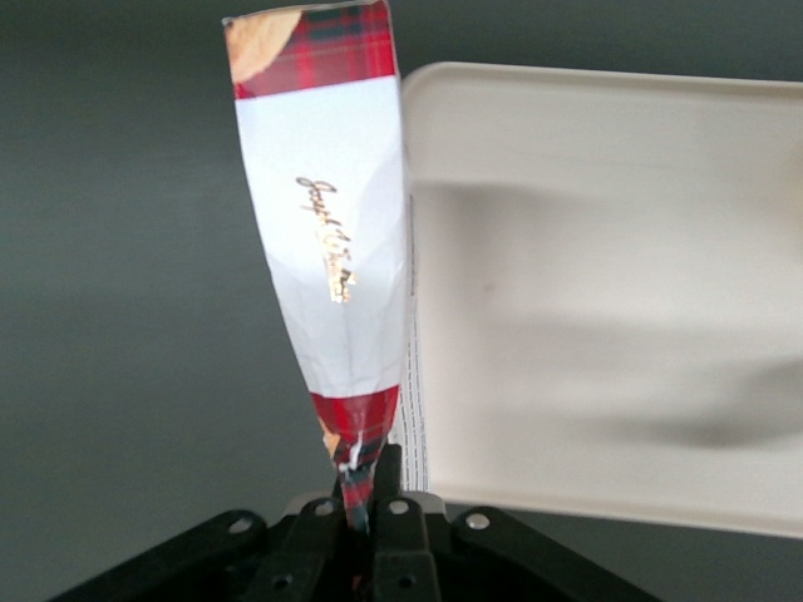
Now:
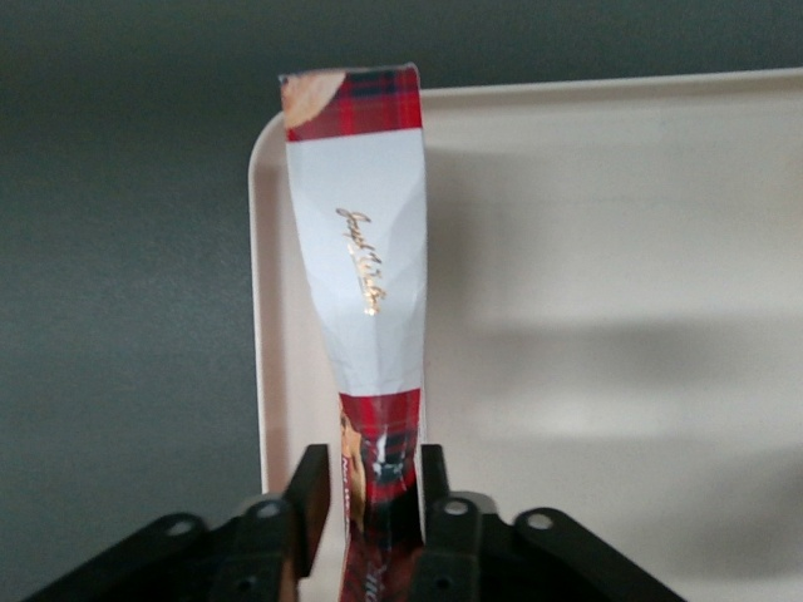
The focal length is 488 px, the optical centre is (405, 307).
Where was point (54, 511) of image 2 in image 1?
[218, 346]
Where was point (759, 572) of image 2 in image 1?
[714, 443]
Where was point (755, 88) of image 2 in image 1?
[778, 94]
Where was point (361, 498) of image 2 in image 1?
moved
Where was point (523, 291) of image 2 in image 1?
[581, 226]
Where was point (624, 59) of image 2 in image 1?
[684, 60]
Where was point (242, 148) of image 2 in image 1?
hidden
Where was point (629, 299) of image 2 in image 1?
[657, 241]
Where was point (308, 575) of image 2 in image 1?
on the gripper
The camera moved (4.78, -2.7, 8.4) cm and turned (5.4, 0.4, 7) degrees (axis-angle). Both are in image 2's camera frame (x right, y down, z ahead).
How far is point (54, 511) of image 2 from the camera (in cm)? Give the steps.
Same point in image 1: (218, 346)
Lens distortion: small
With the camera's turn undone = (218, 346) rotated by (-5.4, -0.4, -7) degrees = (220, 416)
Disparity in x = 220 − 54 = 166 px
Pixels from centre = 220 − 405 = -185 px
Depth = (focal length × move right − pixels from centre × move ahead) / disparity = (488 × 4.78 − (-185) × 8.4) / 166 = (2332.64 − (-1554)) / 166 = 3886.64 / 166 = 23.4 cm
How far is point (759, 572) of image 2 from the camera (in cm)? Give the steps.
Same point in image 1: (714, 443)
Lens distortion: small
With the camera's turn undone = (714, 443) rotated by (-5.4, -0.4, -7) degrees = (735, 453)
Disparity in y = 453 − 572 = -119 px
Pixels from centre = 453 − 307 = 146 px
Depth = (focal length × move down − pixels from centre × move ahead) / disparity = (488 × (-2.7) − 146 × 8.4) / (-119) = (-1317.6 − 1226.4) / (-119) = -2544 / (-119) = 21.4 cm
